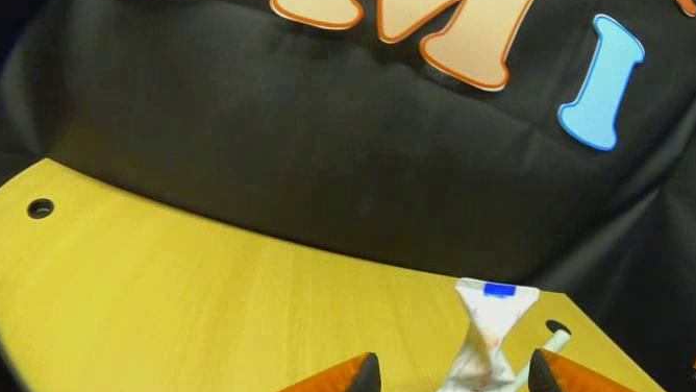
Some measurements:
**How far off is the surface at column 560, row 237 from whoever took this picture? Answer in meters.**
0.523 meters

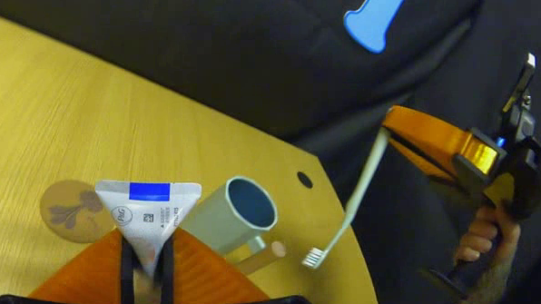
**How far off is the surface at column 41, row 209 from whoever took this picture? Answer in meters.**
0.212 meters

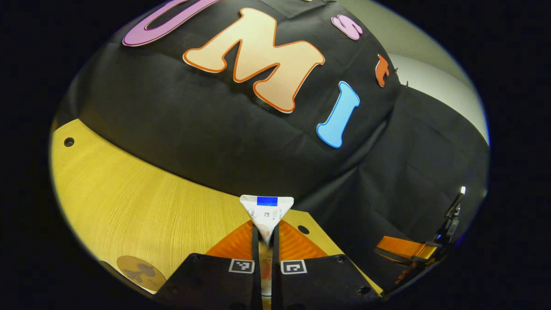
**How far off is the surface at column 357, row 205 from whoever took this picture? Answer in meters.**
0.604 meters

